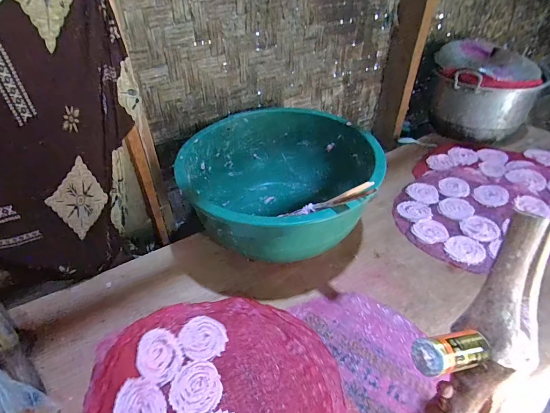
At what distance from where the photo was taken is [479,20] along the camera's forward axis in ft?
3.99

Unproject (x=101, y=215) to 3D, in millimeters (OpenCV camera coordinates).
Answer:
(-357, 19, 686)

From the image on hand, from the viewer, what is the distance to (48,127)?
1.848ft

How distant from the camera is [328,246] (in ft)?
2.31

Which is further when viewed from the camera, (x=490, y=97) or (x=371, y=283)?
(x=490, y=97)

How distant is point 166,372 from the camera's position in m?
0.54

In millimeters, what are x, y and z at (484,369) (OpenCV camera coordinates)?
(216, 168, 358)

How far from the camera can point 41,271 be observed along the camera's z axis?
2.237 feet

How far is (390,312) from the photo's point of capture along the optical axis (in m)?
0.64

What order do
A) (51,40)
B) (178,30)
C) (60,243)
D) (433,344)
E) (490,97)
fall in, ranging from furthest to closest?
(490,97) → (178,30) → (60,243) → (51,40) → (433,344)

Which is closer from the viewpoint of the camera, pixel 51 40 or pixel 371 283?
pixel 51 40

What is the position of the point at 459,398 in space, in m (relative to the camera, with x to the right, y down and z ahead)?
(0.206, 0.215, 0.387)

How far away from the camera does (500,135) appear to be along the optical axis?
103.0 cm

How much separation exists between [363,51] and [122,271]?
0.92 metres

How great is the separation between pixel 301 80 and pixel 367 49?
246 mm

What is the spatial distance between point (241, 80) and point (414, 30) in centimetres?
54.0

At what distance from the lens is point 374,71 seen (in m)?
1.11

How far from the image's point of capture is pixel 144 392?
50.1 centimetres

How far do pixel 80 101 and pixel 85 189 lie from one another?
0.551ft

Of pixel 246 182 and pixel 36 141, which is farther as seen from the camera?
pixel 246 182

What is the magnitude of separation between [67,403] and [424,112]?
1312mm

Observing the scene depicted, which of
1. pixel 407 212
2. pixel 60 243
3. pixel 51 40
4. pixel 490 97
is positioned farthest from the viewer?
pixel 490 97

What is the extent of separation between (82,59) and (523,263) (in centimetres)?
66.9
